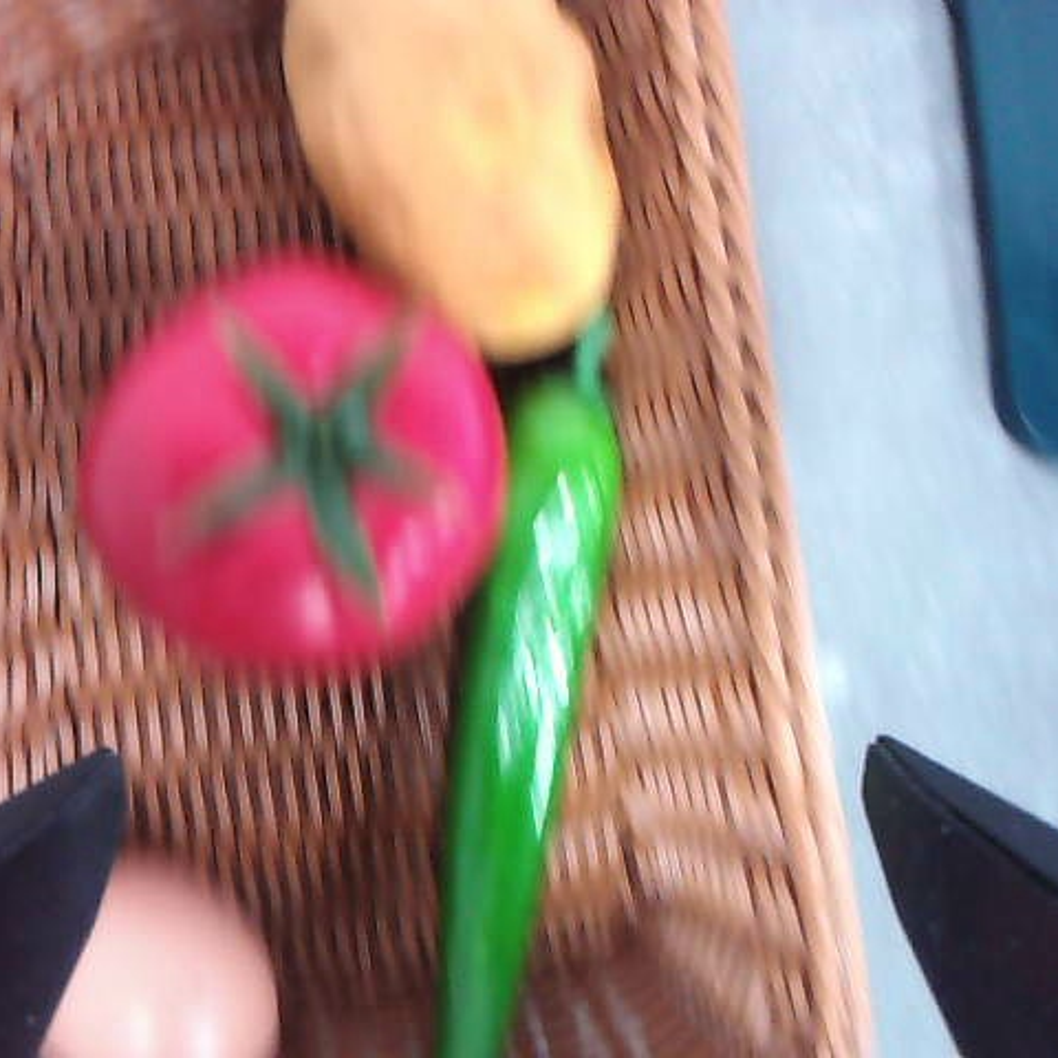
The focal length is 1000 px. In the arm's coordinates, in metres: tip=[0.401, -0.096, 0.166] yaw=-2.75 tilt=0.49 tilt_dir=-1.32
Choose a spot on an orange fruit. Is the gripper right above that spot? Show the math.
Orange fruit: at (450, 157)
Going straight down, the gripper lands at: (471, 719)
Gap right in the picture ≈ -0.005 m
Gap up in the picture ≈ 0.113 m
Picture right, in the arm's axes = (cos(yaw), sin(yaw)) = (cos(-2.75), sin(-2.75)) = (-0.924, -0.382)
Picture up, in the arm's axes = (-sin(yaw), cos(yaw)) = (0.382, -0.924)
Move = gap right × picture right + gap up × picture up = -0.005 × (-0.924, -0.382) + 0.113 × (0.382, -0.924) = (0.048, -0.103) m
New position = tip + move = (0.401, -0.096) + (0.048, -0.103) = (0.449, -0.199) m
Distance to move = √(0.048² + (-0.103)²) = 0.114 m
Lined up (within 0.02 m)? 0.114 ≥ 0.02, so no
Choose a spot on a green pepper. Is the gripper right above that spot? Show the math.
Green pepper: at (527, 662)
Going straight down, the gripper lands at: (471, 719)
Gap right in the picture ≈ 0.012 m
Gap up in the picture ≈ 0.013 m
Picture right, in the arm's axes = (cos(yaw), sin(yaw)) = (cos(-2.75), sin(-2.75)) = (-0.924, -0.382)
Picture up, in the arm's axes = (-sin(yaw), cos(yaw)) = (0.382, -0.924)
Move = gap right × picture right + gap up × picture up = 0.012 × (-0.924, -0.382) + 0.013 × (0.382, -0.924) = (-0.006, -0.017) m
New position = tip + move = (0.401, -0.096) + (-0.006, -0.017) = (0.395, -0.113) m
Distance to move = √((-0.006)² + (-0.017)²) = 0.018 m
Lined up (within 0.02 m)? 0.018 < 0.02, so yes
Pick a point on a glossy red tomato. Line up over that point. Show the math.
Glossy red tomato: at (296, 457)
Going straight down, the gripper lands at: (471, 719)
Gap right in the picture ≈ -0.033 m
Gap up in the picture ≈ 0.051 m
Picture right, in the arm's axes = (cos(yaw), sin(yaw)) = (cos(-2.75), sin(-2.75)) = (-0.924, -0.382)
Picture up, in the arm's axes = (-sin(yaw), cos(yaw)) = (0.382, -0.924)
Move = gap right × picture right + gap up × picture up = -0.033 × (-0.924, -0.382) + 0.051 × (0.382, -0.924) = (0.050, -0.035) m
New position = tip + move = (0.401, -0.096) + (0.050, -0.035) = (0.451, -0.131) m
Distance to move = √(0.050² + (-0.035)²) = 0.061 m
Lined up to begin with (within 0.02 m)? 0.061 ≥ 0.02, so no
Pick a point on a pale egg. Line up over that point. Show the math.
Pale egg: at (164, 970)
Going straight down, the gripper lands at: (471, 719)
Gap right in the picture ≈ -0.064 m
Gap up in the picture ≈ -0.048 m
Picture right, in the arm's axes = (cos(yaw), sin(yaw)) = (cos(-2.75), sin(-2.75)) = (-0.924, -0.382)
Picture up, in the arm's axes = (-sin(yaw), cos(yaw)) = (0.382, -0.924)
Move = gap right × picture right + gap up × picture up = -0.064 × (-0.924, -0.382) + (-0.048) × (0.382, -0.924) = (0.041, 0.069) m
New position = tip + move = (0.401, -0.096) + (0.041, 0.069) = (0.442, -0.027) m
Distance to move = √(0.041² + 0.069²) = 0.080 m
Lined up to begin with (within 0.02 m)? 0.080 ≥ 0.02, so no
